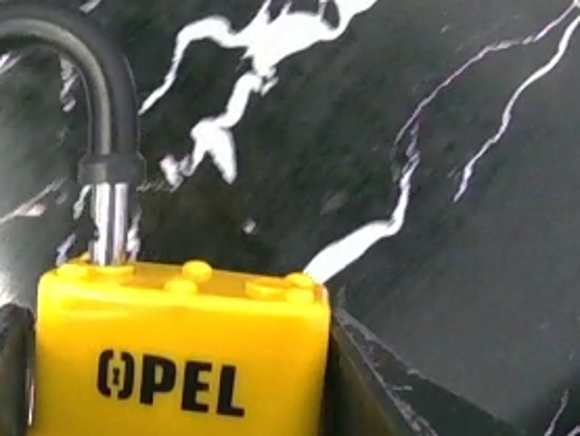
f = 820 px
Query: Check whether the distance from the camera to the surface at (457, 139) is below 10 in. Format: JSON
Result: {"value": true}
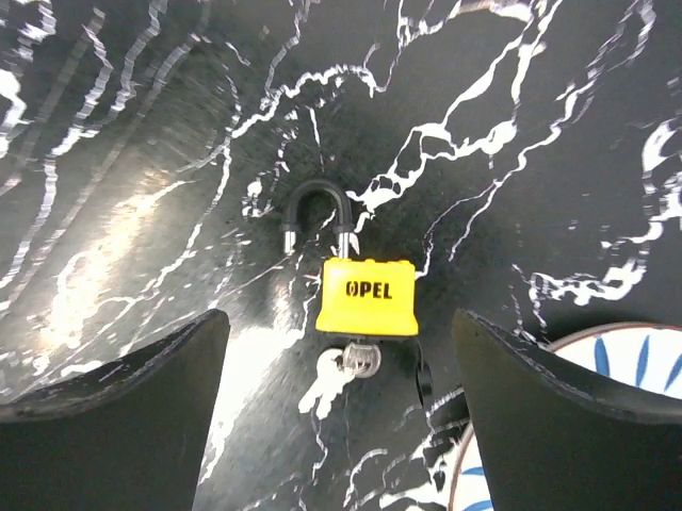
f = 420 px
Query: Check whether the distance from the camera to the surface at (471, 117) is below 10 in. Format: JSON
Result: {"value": true}
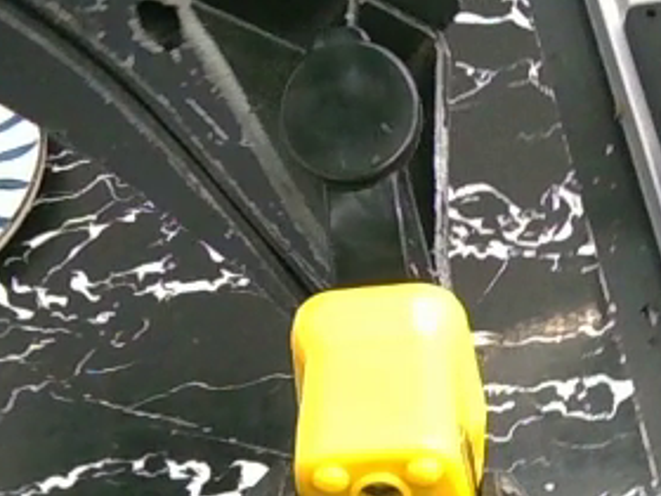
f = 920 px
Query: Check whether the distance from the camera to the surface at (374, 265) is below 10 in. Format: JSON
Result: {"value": true}
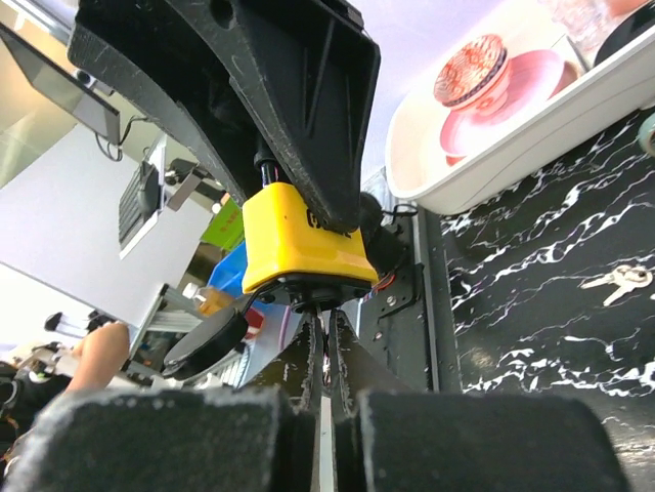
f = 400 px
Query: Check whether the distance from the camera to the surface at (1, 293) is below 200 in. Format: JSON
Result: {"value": true}
